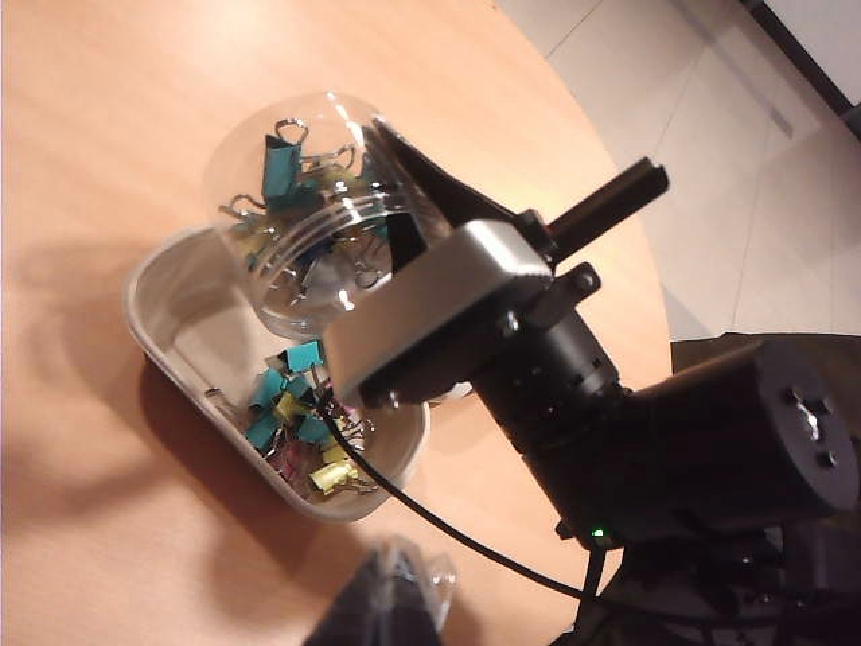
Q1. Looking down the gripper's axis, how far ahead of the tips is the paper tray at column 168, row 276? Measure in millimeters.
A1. approximately 250 mm

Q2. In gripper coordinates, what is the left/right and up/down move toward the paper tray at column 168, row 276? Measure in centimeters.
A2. 14.8 cm left, 6.5 cm down

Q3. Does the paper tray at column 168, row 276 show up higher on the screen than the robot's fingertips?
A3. yes

